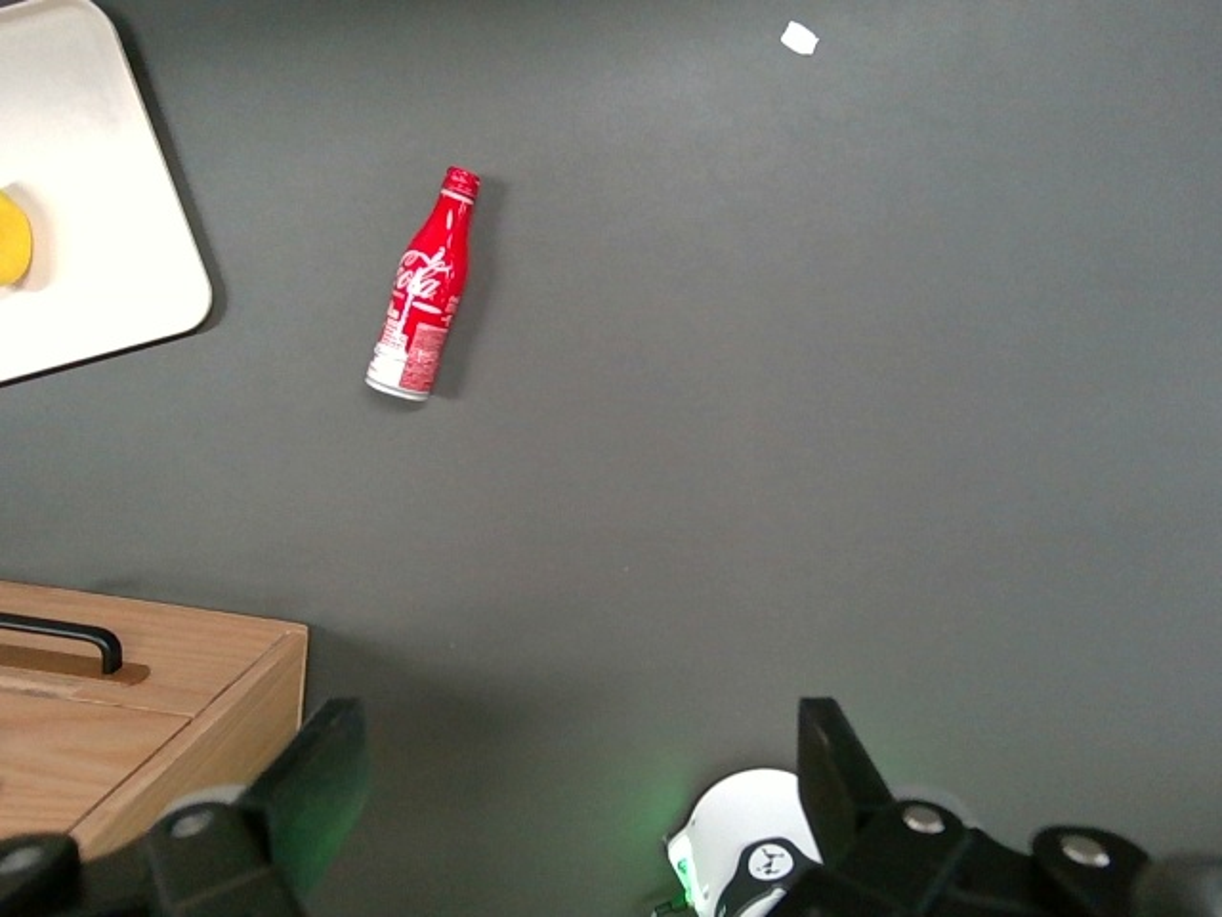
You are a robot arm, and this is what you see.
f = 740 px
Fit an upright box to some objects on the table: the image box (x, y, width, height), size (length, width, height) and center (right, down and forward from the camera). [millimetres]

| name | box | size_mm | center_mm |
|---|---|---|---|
| red coca-cola bottle | [367, 166, 112, 233] | [186, 51, 54] | [-146, -143, 610] |

